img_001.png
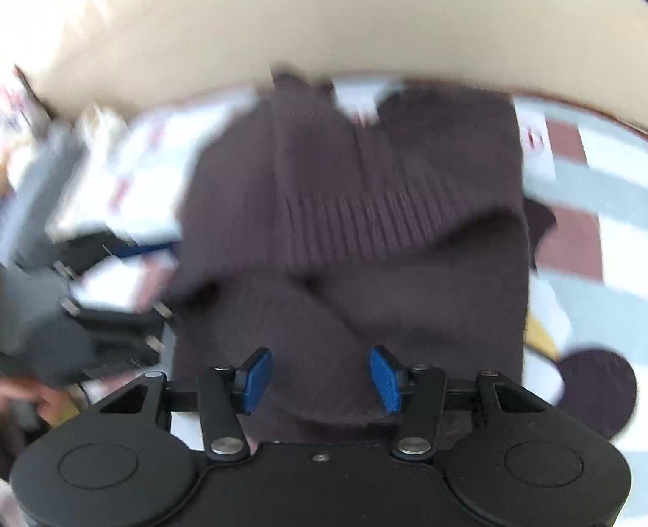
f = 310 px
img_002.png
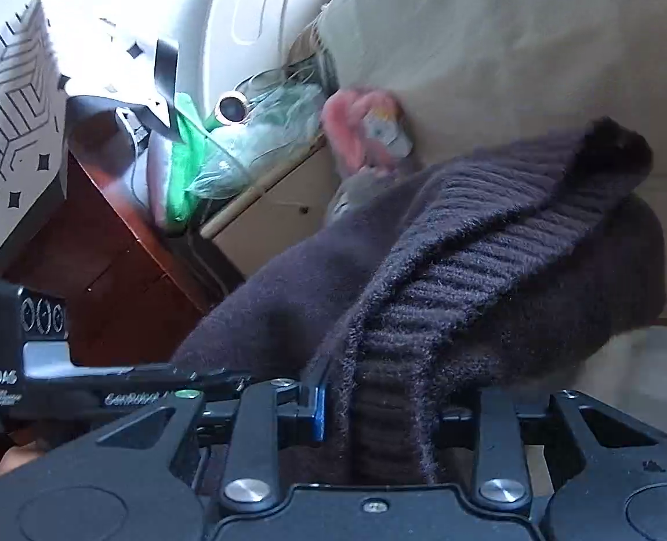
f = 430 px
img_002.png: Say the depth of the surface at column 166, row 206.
About 0.657 m.
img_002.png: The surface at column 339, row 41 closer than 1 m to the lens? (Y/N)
Y.
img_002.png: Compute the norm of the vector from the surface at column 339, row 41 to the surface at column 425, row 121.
About 0.254 m.
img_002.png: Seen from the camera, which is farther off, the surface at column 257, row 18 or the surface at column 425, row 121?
The surface at column 257, row 18.
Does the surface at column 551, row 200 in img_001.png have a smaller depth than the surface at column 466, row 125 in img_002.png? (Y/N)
Y.
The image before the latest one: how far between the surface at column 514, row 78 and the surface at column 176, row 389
About 0.443 m.
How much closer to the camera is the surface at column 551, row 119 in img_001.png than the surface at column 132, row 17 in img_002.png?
0.594 m.
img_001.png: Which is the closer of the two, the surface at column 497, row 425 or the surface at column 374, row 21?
The surface at column 497, row 425.
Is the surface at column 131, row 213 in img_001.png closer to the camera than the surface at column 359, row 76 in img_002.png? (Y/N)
Y.
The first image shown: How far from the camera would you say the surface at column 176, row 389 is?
About 0.082 m.
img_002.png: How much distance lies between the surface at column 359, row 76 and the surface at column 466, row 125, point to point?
About 0.249 m.
